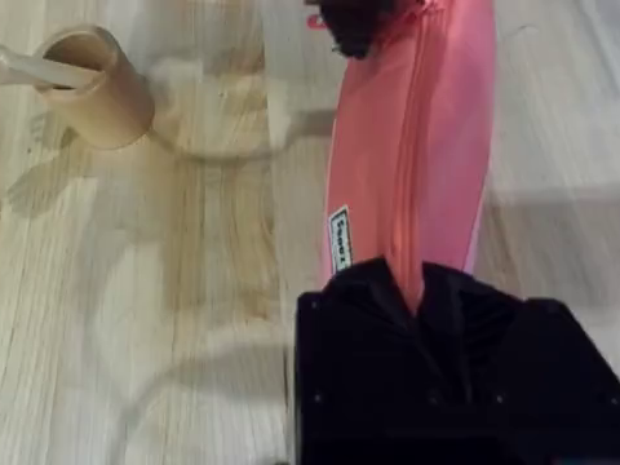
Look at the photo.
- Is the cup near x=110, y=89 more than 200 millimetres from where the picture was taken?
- yes
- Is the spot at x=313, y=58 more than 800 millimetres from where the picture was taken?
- no
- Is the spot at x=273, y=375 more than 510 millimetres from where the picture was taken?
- no
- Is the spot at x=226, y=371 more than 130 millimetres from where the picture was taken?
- yes
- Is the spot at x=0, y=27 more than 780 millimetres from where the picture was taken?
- no
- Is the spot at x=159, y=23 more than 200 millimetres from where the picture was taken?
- yes
